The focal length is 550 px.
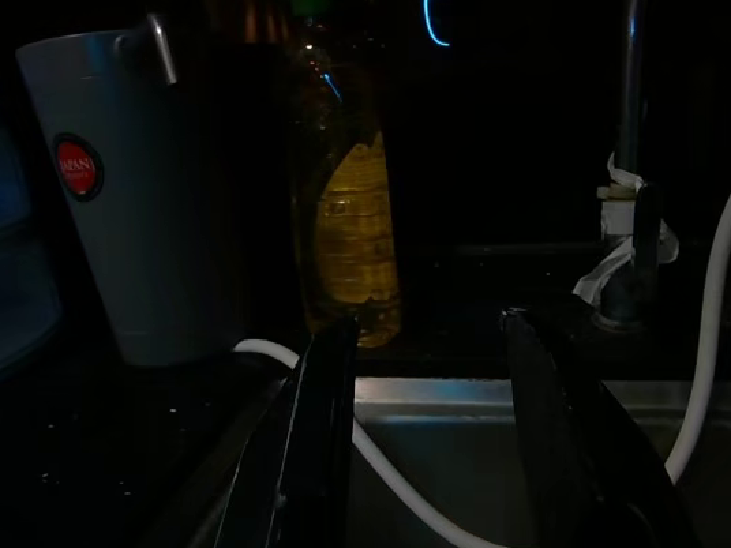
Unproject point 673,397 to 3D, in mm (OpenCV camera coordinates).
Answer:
(206, 83, 365)

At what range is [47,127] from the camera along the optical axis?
39.2 cm

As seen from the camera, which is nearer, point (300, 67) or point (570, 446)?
point (570, 446)

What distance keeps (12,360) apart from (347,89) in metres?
0.347

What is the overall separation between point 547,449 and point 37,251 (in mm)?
537

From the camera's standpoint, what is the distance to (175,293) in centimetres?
42.1

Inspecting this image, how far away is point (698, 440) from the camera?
1.162ft

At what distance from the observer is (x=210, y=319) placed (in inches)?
17.25

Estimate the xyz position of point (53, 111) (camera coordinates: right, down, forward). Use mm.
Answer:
(-213, -112, 381)

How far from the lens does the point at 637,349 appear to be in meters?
0.388

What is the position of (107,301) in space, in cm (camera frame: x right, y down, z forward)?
(-20.1, 2.1, 44.0)

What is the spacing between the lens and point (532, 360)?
9.2 cm

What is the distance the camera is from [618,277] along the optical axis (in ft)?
1.199

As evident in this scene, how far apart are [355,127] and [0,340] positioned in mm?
345

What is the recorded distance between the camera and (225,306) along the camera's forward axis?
0.445 metres

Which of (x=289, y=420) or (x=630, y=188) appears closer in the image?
(x=289, y=420)

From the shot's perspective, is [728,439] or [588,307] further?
[588,307]

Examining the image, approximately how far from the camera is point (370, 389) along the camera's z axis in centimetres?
41.9

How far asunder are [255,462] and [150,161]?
35.8 centimetres

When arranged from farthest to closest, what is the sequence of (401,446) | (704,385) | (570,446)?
(401,446) > (704,385) > (570,446)

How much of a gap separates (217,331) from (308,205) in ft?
0.405

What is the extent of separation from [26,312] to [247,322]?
21.1 centimetres

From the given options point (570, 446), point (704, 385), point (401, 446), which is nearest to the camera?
point (570, 446)
